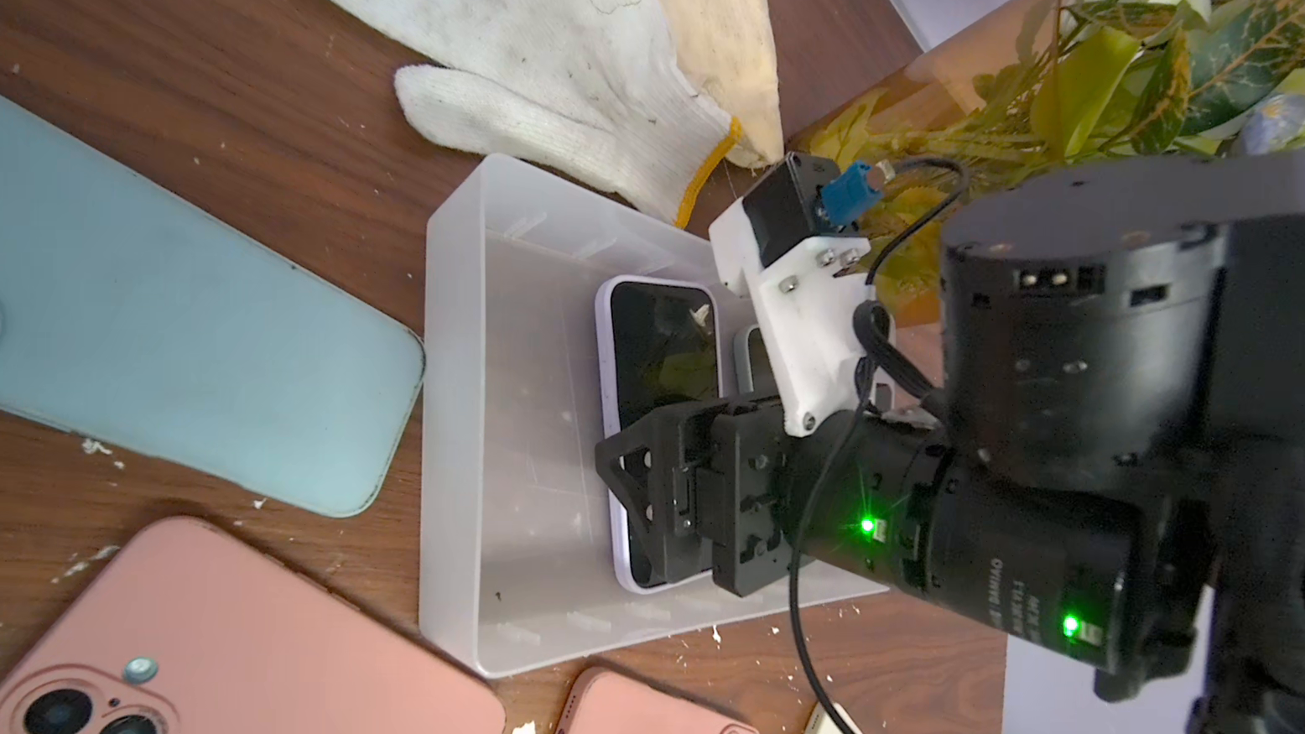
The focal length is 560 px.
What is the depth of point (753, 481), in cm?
20.2
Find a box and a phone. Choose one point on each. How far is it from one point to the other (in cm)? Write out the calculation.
Box: pixel (522, 597), depth: about 26.5 cm
Phone: pixel (40, 286), depth: about 16.3 cm
Gap in the image plane: about 16.2 cm
Depth gap = 26.5 - 16.3 = 10.2 cm
Total distance = sqrt(gap in the image plane^2 + depth gap^2) = sqrt(16.2^2 + 10.2^2) = 19.1 cm
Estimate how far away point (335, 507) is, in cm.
21.5
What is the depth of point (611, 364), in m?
0.28
